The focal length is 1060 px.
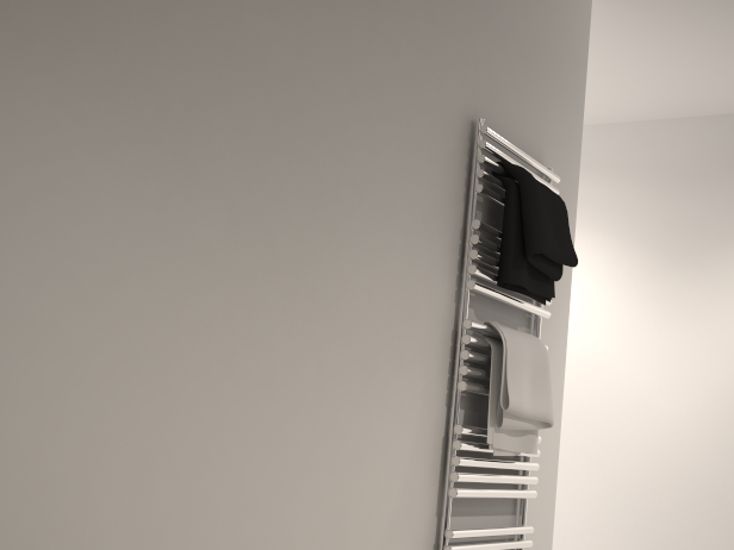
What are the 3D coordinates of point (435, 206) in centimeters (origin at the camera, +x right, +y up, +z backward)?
(15, 15, -232)

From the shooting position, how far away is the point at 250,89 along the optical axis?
1745 millimetres

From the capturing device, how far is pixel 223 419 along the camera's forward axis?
169 centimetres

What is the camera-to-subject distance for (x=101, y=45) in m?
1.45

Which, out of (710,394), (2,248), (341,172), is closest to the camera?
(2,248)

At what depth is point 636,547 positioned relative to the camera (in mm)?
4111

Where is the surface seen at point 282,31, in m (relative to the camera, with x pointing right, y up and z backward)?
(-0.15, 0.42, -1.82)

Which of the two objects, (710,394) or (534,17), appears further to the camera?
(710,394)

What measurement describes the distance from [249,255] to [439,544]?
94 cm

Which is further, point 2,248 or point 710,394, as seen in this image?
point 710,394

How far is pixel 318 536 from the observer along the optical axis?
1930 millimetres

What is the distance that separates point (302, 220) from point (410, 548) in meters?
0.79

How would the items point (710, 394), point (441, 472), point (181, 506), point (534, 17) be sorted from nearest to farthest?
point (181, 506) < point (441, 472) < point (534, 17) < point (710, 394)

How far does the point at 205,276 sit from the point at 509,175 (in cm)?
111

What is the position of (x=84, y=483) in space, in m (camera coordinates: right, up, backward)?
(-0.39, -0.29, -1.42)

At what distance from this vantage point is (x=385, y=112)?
2131 millimetres

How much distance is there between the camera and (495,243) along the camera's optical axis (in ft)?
8.52

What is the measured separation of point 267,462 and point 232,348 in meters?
0.22

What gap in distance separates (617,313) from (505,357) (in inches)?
78.0

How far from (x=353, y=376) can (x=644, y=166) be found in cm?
267

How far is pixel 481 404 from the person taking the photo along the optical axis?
254cm

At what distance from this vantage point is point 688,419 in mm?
4102

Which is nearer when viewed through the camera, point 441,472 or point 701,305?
point 441,472
